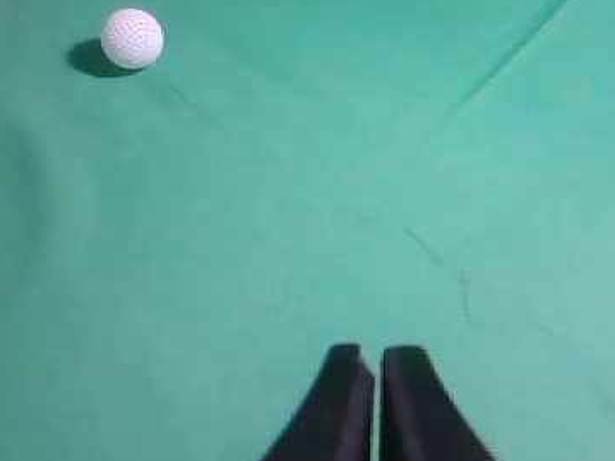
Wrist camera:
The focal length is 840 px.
The camera is separated from point x=319, y=77 by 59.2 centimetres.
The camera depth at point x=569, y=429 is 41.3 centimetres.
Compared with point x=340, y=419, point x=321, y=221 is farther from the lens by 41.5 centimetres.
Point x=88, y=17 is at a depth of 65.0 centimetres.
